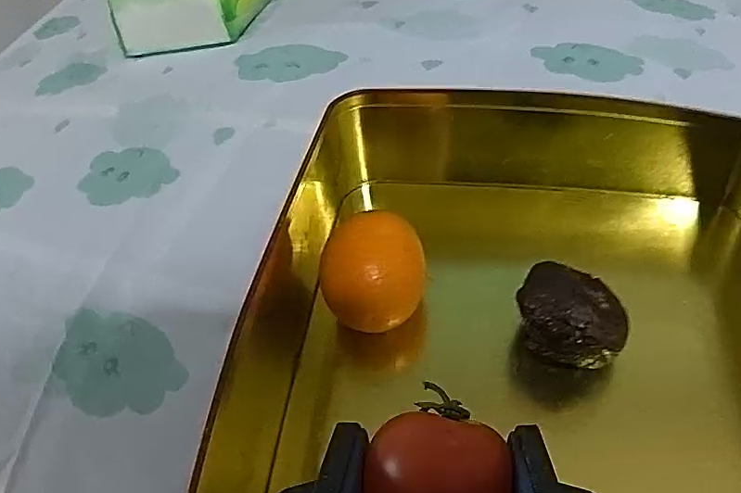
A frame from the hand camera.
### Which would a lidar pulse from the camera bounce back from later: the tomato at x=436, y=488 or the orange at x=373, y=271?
the orange

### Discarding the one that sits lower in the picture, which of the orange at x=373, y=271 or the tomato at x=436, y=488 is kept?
the orange

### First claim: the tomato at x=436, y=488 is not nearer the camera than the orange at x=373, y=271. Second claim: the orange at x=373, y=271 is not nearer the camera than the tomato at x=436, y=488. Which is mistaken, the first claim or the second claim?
the first claim

